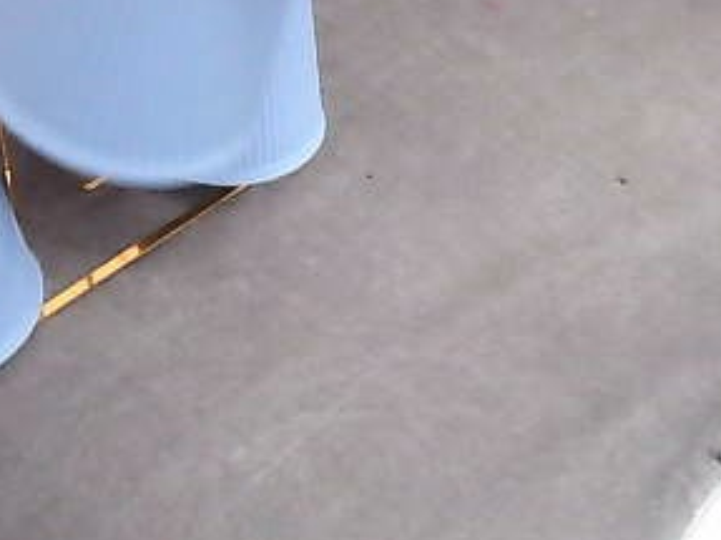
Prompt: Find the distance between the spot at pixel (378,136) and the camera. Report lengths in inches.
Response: 22.7 in.

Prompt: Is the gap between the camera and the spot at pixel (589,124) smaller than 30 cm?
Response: Nope.

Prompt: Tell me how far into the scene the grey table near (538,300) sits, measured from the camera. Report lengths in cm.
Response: 52.6 cm.

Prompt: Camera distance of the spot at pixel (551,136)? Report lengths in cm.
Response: 59.3 cm.

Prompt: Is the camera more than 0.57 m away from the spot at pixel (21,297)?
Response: Nope.

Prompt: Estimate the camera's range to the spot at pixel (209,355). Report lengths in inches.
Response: 19.0 in.

